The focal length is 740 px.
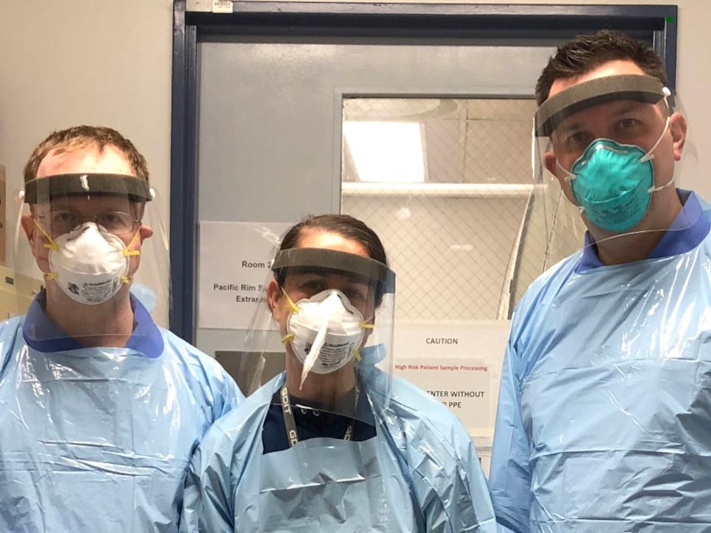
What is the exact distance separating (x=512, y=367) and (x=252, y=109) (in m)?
1.22

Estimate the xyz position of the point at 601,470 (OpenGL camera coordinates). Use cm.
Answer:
(41, -34, -122)

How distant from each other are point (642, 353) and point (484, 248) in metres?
1.04

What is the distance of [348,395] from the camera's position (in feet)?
4.56

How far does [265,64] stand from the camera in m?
2.28

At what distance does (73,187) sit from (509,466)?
3.20 feet

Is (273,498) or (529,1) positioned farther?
(529,1)

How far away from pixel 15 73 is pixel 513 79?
1.52 metres

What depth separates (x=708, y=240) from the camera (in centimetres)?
129

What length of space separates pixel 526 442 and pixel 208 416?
2.06 ft

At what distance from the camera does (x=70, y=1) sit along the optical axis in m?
2.28

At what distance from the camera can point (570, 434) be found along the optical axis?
50.3 inches

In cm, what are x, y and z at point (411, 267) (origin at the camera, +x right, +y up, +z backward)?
(17, 0, -225)

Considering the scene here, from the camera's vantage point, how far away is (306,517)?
1282 mm

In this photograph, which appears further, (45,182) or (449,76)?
(449,76)

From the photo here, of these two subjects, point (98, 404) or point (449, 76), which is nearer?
point (98, 404)

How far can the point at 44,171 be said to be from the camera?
1398 mm

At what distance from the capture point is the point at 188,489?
131cm

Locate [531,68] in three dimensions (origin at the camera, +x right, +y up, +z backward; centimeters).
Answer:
(54, 61, -226)

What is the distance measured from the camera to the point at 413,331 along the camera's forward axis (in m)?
2.18

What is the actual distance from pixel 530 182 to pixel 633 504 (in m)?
1.19
